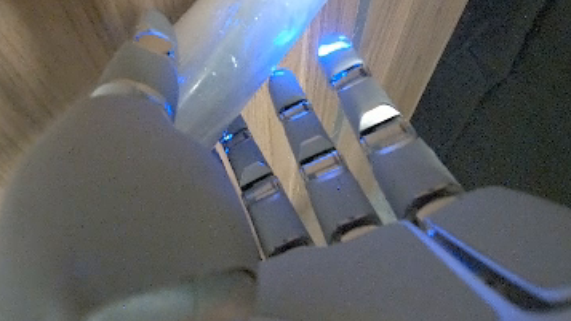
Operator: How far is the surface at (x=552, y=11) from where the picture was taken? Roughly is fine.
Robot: Around 62 centimetres.
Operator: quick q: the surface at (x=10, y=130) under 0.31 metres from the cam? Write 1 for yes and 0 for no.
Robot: 1
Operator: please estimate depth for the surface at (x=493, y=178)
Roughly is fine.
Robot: Roughly 90 centimetres.
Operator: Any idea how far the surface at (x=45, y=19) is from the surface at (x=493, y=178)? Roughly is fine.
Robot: Roughly 94 centimetres.
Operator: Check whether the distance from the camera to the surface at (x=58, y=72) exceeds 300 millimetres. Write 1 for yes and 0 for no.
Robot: 0
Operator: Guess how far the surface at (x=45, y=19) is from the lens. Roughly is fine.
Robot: About 14 centimetres.
